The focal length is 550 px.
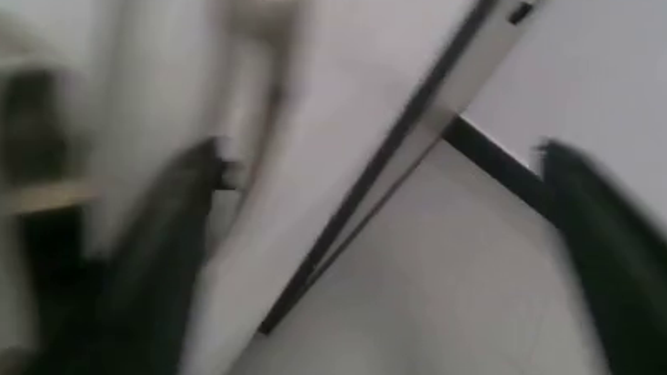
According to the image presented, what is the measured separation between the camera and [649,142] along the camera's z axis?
118.5 centimetres

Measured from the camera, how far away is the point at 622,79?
1081 mm

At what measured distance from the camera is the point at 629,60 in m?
1.048

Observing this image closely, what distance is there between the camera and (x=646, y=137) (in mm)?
1179
